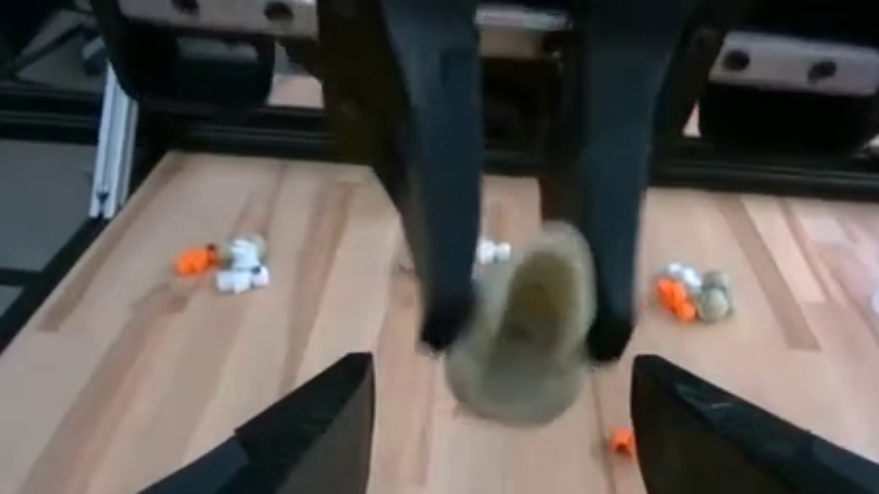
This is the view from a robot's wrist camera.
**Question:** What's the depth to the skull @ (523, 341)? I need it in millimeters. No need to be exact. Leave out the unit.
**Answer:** 84

